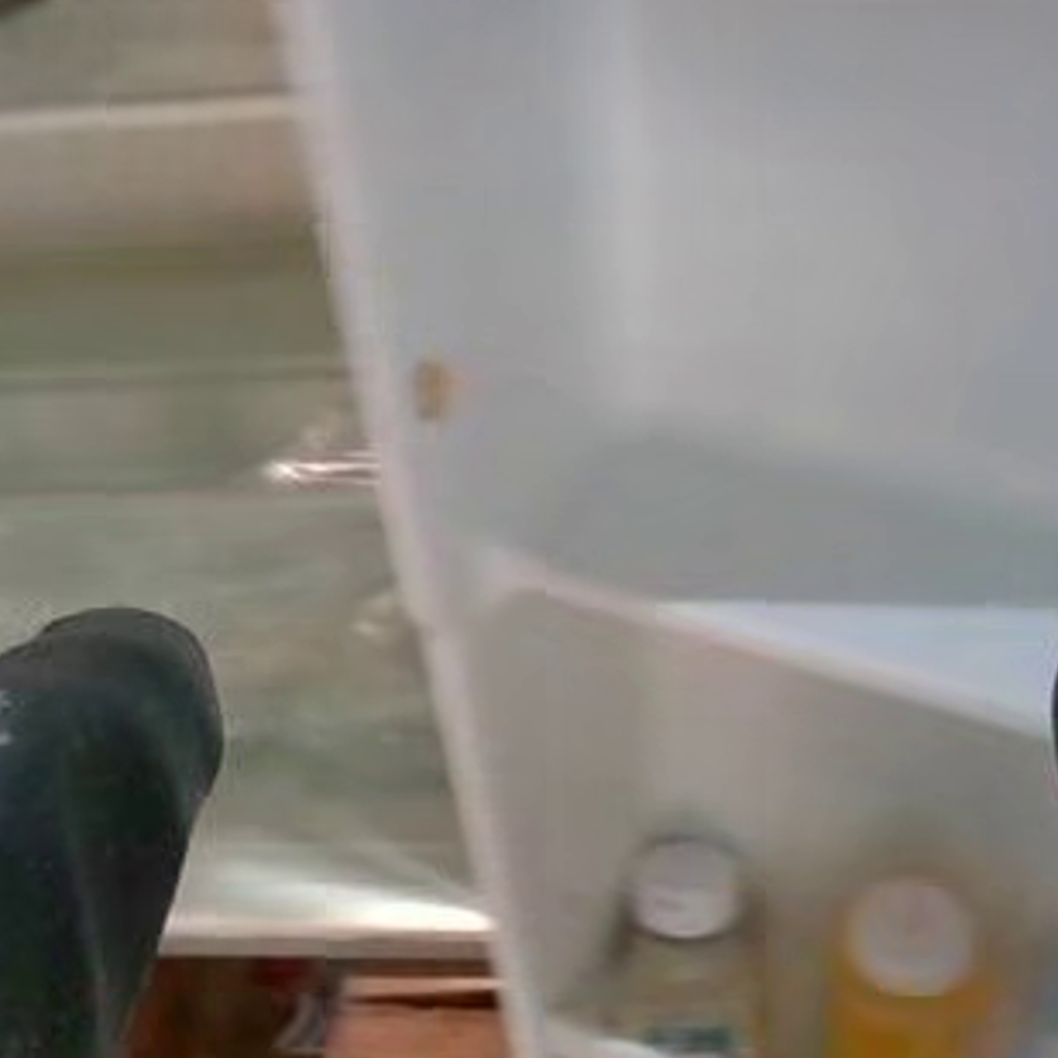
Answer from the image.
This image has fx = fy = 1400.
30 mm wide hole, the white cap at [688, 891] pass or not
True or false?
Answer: False.
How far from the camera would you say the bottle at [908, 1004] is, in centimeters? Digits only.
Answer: 46.3
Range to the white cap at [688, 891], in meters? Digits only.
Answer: 0.512
